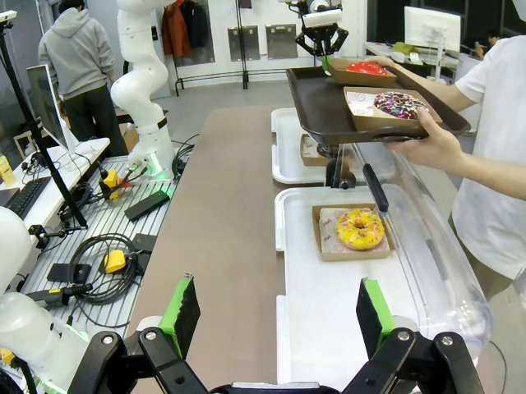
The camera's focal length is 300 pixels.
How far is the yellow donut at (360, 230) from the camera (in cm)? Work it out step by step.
True size ≈ 9.2 cm
Edges: (336, 230), (384, 230)
Apparent size = 384 − 336 = 48 px
Depth = focal length × true size ÷ apparent size = 300 × 9.2 ÷ 48 = 57.5 cm
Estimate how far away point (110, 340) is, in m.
0.09
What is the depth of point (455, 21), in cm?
194.9
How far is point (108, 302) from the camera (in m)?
0.65
